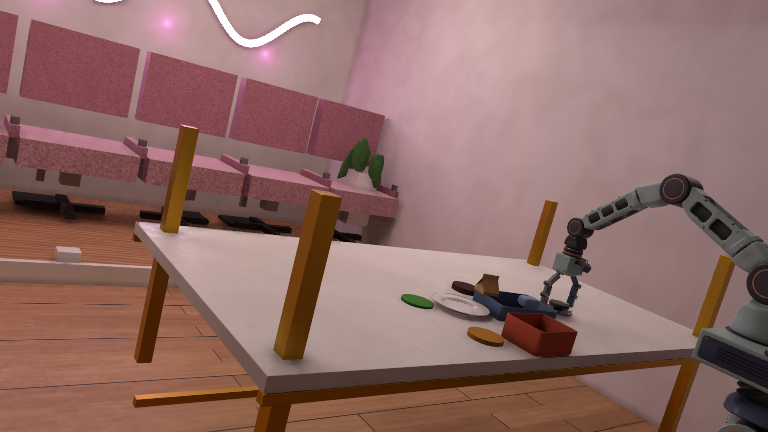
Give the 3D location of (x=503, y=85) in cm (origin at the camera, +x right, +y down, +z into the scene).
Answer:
(95.7, -104.5, 464.9)

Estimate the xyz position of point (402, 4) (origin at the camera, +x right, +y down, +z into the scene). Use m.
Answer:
(0.186, -2.126, 5.835)

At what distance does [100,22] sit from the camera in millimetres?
4928

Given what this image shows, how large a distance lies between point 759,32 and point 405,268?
2.576m

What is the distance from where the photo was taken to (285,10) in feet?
19.091

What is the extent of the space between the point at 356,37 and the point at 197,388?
15.487ft

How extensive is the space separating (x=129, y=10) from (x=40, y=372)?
3708 mm

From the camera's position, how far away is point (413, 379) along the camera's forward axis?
1.251 m

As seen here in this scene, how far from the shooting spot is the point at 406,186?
5472 millimetres

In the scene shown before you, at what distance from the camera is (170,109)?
458.6 cm

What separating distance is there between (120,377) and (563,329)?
184.7 cm

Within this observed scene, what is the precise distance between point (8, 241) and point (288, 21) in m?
3.480

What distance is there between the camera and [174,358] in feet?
8.953

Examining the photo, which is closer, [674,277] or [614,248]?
[674,277]

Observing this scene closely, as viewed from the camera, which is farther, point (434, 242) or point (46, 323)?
point (434, 242)

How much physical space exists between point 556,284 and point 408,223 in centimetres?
290.9

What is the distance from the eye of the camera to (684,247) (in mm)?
3397

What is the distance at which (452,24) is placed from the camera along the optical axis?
5210 millimetres

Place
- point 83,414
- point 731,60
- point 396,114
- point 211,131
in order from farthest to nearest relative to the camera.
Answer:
point 396,114, point 211,131, point 731,60, point 83,414

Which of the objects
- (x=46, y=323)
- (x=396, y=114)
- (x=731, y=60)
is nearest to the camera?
(x=46, y=323)

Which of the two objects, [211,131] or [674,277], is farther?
[211,131]

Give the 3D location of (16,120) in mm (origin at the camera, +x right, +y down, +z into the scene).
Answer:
(-2324, -604, 3671)

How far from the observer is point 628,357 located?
177.8 cm
